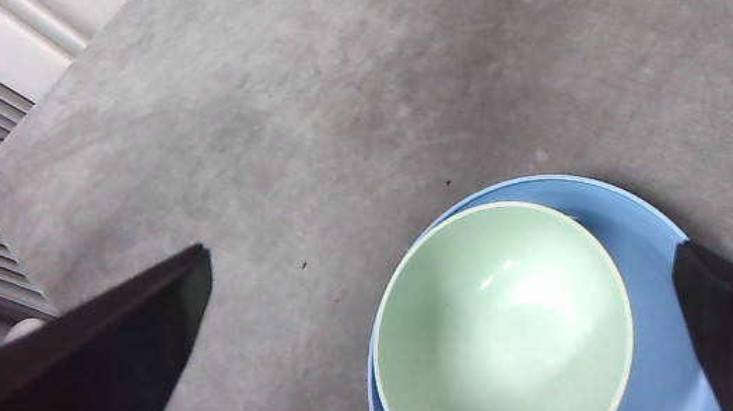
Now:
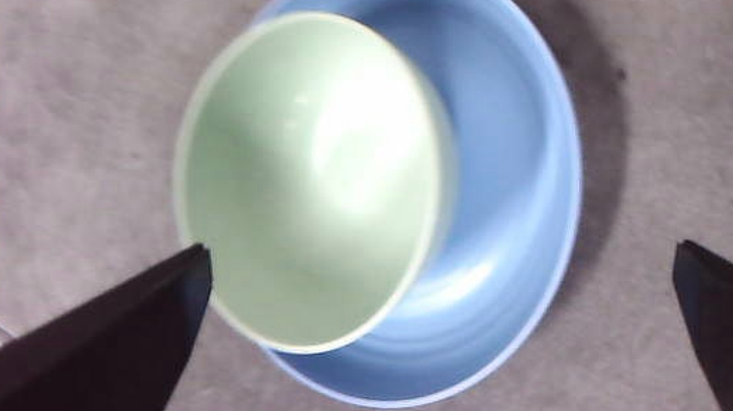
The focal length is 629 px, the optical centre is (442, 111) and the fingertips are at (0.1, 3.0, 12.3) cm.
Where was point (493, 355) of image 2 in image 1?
out of view
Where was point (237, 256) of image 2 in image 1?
[409, 397]
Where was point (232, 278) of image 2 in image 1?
out of view
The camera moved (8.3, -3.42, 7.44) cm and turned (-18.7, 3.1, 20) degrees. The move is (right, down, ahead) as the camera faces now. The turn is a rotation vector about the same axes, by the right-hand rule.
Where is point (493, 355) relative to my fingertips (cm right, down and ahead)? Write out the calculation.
Same point in image 1: out of view, so can't triangulate
Estimated depth ~ 25.3 cm
Right of the camera = (x - centre x) * depth / focal length = (493 - 442) * 25.3 / 629 = 2.1 cm
Down from the camera = (y - centre y) * depth / focal length = (355 - 111) * 25.3 / 629 = 9.8 cm
Offset = (right, down, depth) - fingertips = (2.1, 9.8, 25.3) - (0.1, 3.0, 12.3) = (2.0, 6.8, 13.0) cm
Is that point where the fingertips would close? no
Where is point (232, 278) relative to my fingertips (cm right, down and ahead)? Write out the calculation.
Same point in image 1: out of view, so can't triangulate
Estimated depth ~ 28.0 cm
Right of the camera = (x - centre x) * depth / focal length = (232 - 442) * 28.0 / 629 = -9.3 cm
Down from the camera = (y - centre y) * depth / focal length = (278 - 111) * 28.0 / 629 = 7.4 cm
Offset = (right, down, depth) - fingertips = (-9.3, 7.4, 28.0) - (0.1, 3.0, 12.3) = (-9.4, 4.4, 15.7) cm
Is that point where the fingertips would close? no
